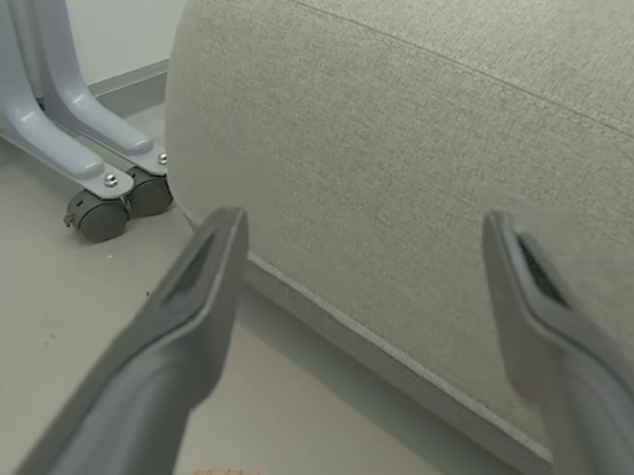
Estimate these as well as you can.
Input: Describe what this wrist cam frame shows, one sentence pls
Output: Two grey gripper fingers point toward a large beige-grey fabric-covered piece of furniture on a pale floor, with a pair of metal legs on dark casters at the upper left.
Input: Tell which is farther away: the spot at pixel (65, 327) or the spot at pixel (563, 428). Reply in plain English.
Output: The spot at pixel (65, 327) is further away.
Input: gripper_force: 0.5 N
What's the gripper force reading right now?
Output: The gripper force reads 0.5 N.
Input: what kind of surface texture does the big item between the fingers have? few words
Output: Woven, lightly speckled fabric
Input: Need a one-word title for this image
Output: Upholstery
Input: What's the range from the camera to the seat at pixel (600, 60)? Reply in plain English.
Output: Somewhere near 31.7 centimeters.
